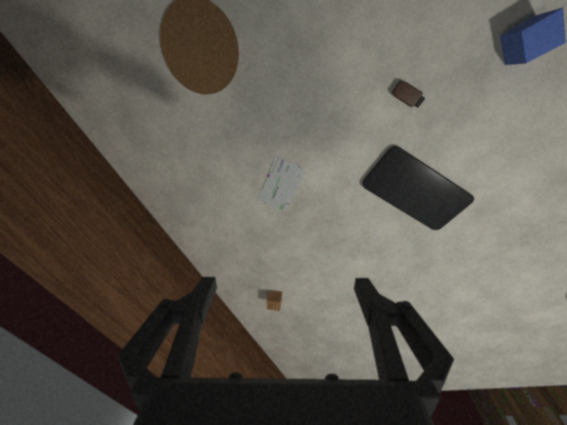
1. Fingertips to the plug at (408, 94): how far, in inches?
11.1 in in a straight line.
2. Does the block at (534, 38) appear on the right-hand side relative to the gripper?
Yes.
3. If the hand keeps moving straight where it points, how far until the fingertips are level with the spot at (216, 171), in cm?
26.2 cm from the fingertips.
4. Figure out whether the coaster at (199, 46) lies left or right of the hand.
Looks like left.
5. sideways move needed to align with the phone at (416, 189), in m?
Something like 0.197 m to the right.
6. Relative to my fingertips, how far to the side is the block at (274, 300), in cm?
Approximately 2.4 cm to the left.
